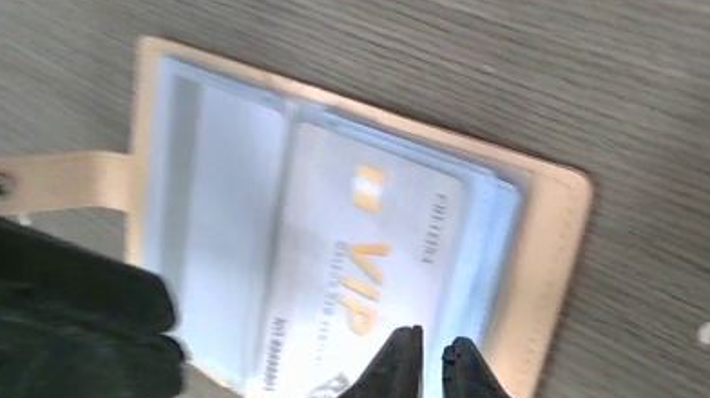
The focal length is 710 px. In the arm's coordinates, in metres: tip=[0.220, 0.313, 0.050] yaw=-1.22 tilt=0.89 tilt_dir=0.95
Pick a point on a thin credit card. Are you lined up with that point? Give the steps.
Thin credit card: at (370, 219)
Spot straight below the gripper: (492, 323)
Offset right in the picture: about -0.035 m
Offset up in the picture: about 0.023 m
Picture right, in the arm's axes = (cos(yaw), sin(yaw)) = (cos(-1.22), sin(-1.22)) = (0.344, -0.939)
Picture up, in the arm's axes = (-sin(yaw), cos(yaw)) = (0.939, 0.344)
Move = offset right * picture right + offset up * picture up = -0.035 * (0.344, -0.939) + 0.023 * (0.939, 0.344) = (0.010, 0.041) m
Target = tip + move = (0.220, 0.313) + (0.010, 0.041) = (0.230, 0.354) m
Distance to move = sqrt(0.010^2 + 0.041^2) = 0.042 m
Lined up (within 0.02 m)? 0.042 >= 0.02, so no
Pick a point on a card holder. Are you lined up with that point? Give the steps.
Card holder: at (200, 199)
Spot straight below the gripper: (492, 323)
Offset right in the picture: about -0.104 m
Offset up in the picture: about 0.024 m
Picture right, in the arm's axes = (cos(yaw), sin(yaw)) = (cos(-1.22), sin(-1.22)) = (0.344, -0.939)
Picture up, in the arm's axes = (-sin(yaw), cos(yaw)) = (0.939, 0.344)
Move = offset right * picture right + offset up * picture up = -0.104 * (0.344, -0.939) + 0.024 * (0.939, 0.344) = (-0.013, 0.106) m
Target = tip + move = (0.220, 0.313) + (-0.013, 0.106) = (0.207, 0.419) m
Distance to move = sqrt((-0.013)^2 + 0.106^2) = 0.107 m
Lined up (within 0.02 m)? 0.107 >= 0.02, so no
